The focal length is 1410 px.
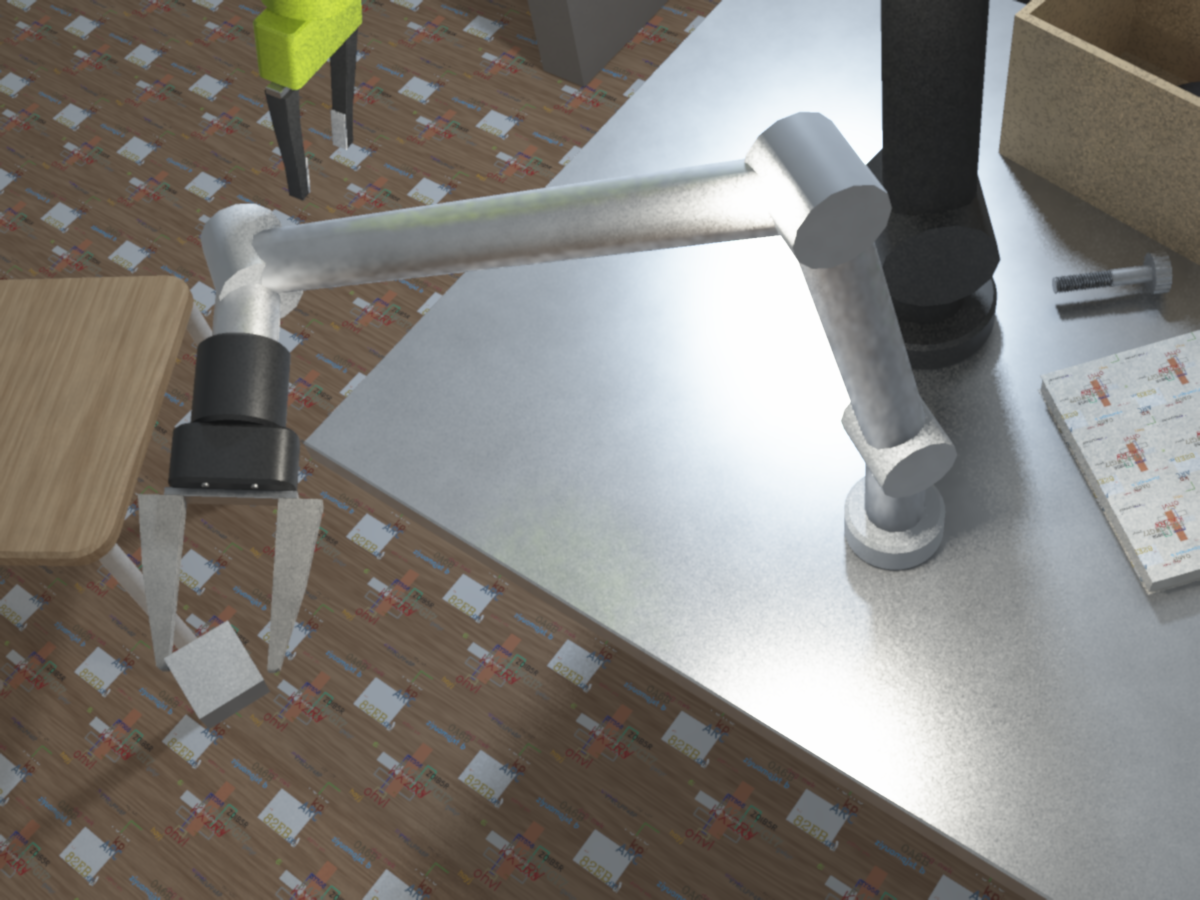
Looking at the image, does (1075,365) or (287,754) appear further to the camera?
(287,754)

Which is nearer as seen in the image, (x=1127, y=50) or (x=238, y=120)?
(x=1127, y=50)

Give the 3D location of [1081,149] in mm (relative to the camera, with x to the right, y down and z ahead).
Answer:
(448, -280, 1311)

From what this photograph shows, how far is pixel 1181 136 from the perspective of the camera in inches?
47.55

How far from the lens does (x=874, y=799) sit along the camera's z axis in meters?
1.075

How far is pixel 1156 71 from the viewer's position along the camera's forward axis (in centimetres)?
143.0

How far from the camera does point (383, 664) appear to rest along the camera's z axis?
204.8 cm

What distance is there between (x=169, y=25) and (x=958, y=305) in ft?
7.365

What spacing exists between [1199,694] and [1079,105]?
540 millimetres

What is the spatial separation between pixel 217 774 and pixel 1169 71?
1508 millimetres

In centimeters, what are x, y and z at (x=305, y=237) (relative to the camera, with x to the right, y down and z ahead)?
(-21.1, -15.2, 100.8)

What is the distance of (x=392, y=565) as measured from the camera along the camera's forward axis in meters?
2.141

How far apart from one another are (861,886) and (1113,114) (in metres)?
1.003

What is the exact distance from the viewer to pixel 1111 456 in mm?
1170

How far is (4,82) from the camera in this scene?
294.3 cm

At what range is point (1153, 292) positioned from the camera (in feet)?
4.157

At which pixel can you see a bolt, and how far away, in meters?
(1146, 274), 1.264 meters

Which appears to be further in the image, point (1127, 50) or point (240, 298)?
point (1127, 50)
